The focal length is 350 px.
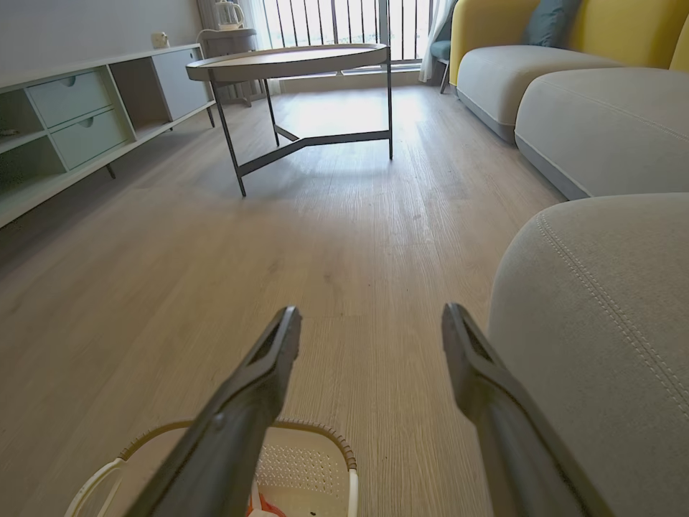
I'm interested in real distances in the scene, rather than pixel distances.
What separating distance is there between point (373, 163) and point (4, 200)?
1332 millimetres

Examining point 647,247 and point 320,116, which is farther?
point 320,116

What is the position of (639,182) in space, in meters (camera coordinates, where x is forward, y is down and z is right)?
(0.747, -0.173, 0.665)

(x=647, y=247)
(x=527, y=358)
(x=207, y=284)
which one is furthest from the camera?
(x=207, y=284)

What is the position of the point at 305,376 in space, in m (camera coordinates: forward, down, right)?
(0.690, 0.227, -0.074)

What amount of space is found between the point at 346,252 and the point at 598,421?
2.626 feet

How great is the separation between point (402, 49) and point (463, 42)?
3.595ft

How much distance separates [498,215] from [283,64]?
846mm

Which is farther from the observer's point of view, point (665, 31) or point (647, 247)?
point (665, 31)

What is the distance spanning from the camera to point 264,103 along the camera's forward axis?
10.007 ft

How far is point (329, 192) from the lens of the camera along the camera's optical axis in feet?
4.572

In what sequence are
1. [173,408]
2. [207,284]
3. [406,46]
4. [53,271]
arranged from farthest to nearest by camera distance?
[406,46] → [53,271] → [207,284] → [173,408]

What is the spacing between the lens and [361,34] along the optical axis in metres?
3.210

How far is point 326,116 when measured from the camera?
2.426 metres

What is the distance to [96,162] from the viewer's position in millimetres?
1457

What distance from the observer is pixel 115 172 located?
6.191ft

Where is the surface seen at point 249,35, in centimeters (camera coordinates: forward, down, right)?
(270.7, -169.9, -72.2)

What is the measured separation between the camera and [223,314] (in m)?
0.872

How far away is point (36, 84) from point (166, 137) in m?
1.201

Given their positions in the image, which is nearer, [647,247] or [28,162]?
[647,247]

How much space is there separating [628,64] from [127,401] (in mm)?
2126

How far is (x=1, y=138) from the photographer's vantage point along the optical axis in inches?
46.99

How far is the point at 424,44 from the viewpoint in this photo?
127.15 inches
